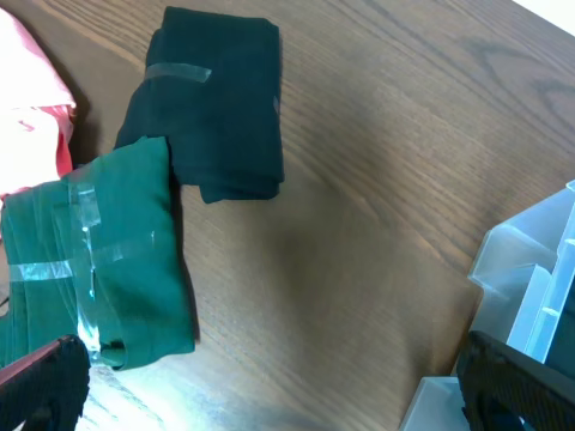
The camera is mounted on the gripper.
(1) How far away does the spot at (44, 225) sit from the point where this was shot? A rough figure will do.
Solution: 0.28 m
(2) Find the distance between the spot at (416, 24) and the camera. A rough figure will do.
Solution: 0.46 m
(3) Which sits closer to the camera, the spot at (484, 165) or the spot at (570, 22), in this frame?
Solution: the spot at (484, 165)
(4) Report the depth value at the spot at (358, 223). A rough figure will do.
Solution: 0.38 m
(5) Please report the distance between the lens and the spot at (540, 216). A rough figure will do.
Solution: 0.34 m
